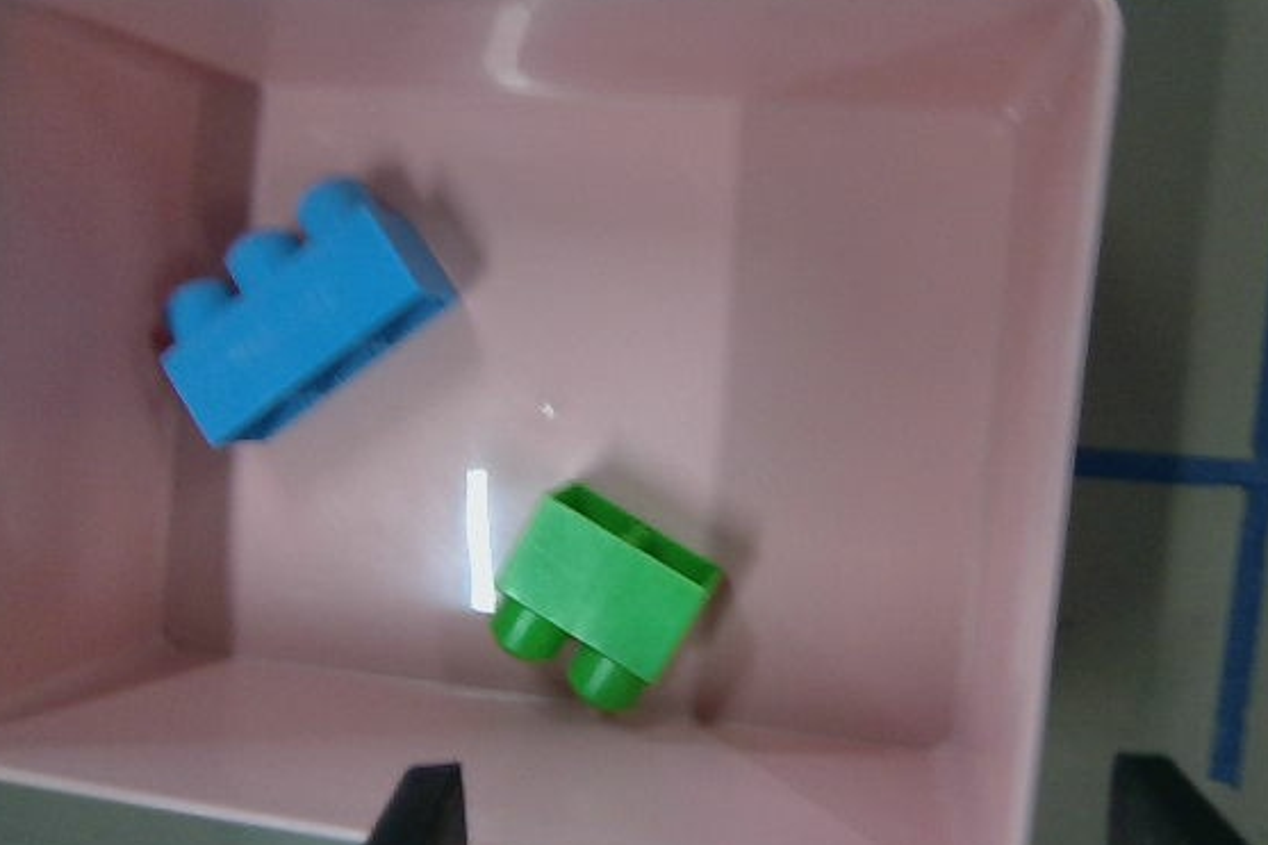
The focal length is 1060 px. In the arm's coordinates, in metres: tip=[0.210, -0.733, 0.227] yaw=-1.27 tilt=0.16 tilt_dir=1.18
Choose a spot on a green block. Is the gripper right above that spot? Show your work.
Green block: at (595, 575)
Spot straight below the gripper: (816, 559)
Gap right in the image ≈ -0.072 m
Gap up in the image ≈ -0.001 m
Image right, in the arm's axes = (cos(yaw), sin(yaw)) = (cos(-1.27), sin(-1.27)) = (0.296, -0.955)
Image up, in the arm's axes = (-sin(yaw), cos(yaw)) = (0.955, 0.296)
Move = gap right × image right + gap up × image up = -0.072 × (0.296, -0.955) + (-0.001) × (0.955, 0.296) = (-0.022, 0.068) m
Target = tip + move = (0.210, -0.733) + (-0.022, 0.068) = (0.188, -0.665) m
Length of the move = √((-0.022)² + 0.068²) = 0.071 m
Lined up (within 0.02 m)? 0.071 ≥ 0.02, so no
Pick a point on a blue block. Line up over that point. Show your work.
Blue block: at (322, 301)
Spot straight below the gripper: (816, 559)
Gap right in the image ≈ -0.162 m
Gap up in the image ≈ 0.092 m
Image right, in the arm's axes = (cos(yaw), sin(yaw)) = (cos(-1.27), sin(-1.27)) = (0.296, -0.955)
Image up, in the arm's axes = (-sin(yaw), cos(yaw)) = (0.955, 0.296)
Move = gap right × image right + gap up × image up = -0.162 × (0.296, -0.955) + 0.092 × (0.955, 0.296) = (0.040, 0.182) m
Target = tip + move = (0.210, -0.733) + (0.040, 0.182) = (0.250, -0.551) m
Length of the move = √(0.040² + 0.182²) = 0.186 m
Lined up before moving (within 0.02 m)? 0.186 ≥ 0.02, so no
